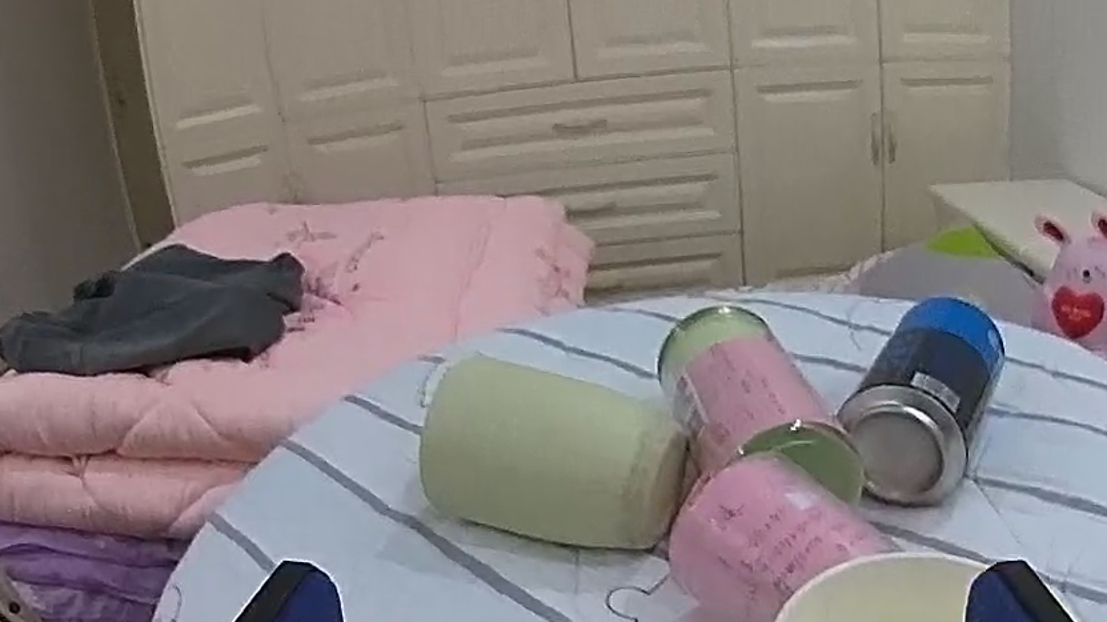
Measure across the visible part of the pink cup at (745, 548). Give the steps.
Real span: about 6.2 cm
Edge pixels: (685, 588), (830, 493)
Apparent span = sqrt((830 - 685)^2 + (588 - 493)^2) = 173 px
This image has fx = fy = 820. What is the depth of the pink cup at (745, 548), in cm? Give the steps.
Depth = focal length * real span / apparent span = 820 * 6.2 / 173 = 29.4 cm
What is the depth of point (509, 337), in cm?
57.3
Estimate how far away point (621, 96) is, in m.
2.002
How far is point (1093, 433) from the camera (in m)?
0.397
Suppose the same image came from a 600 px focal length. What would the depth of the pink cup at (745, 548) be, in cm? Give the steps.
Depth = focal length * real span / apparent span = 600 * 6.2 / 173 = 21.5 cm
